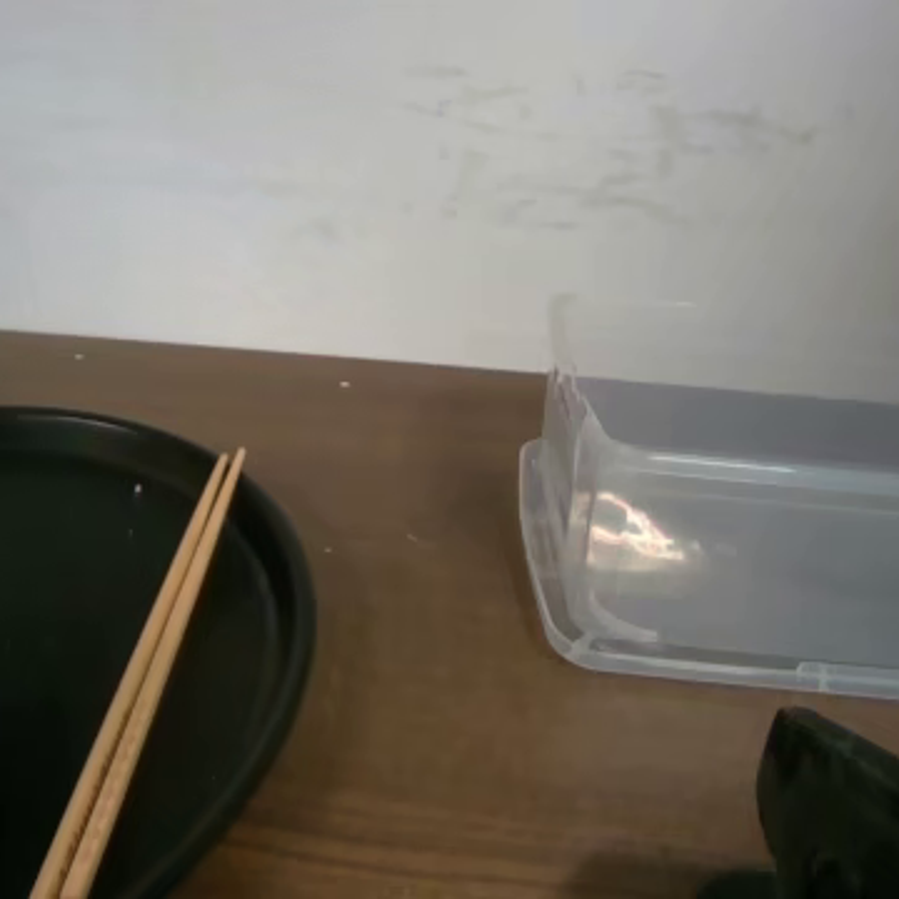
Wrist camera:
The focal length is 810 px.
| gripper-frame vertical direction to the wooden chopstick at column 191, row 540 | down |
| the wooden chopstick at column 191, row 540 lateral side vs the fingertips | left |
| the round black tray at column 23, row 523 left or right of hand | left |
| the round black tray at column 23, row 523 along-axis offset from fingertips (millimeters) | 288 |
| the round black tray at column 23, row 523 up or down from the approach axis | down |
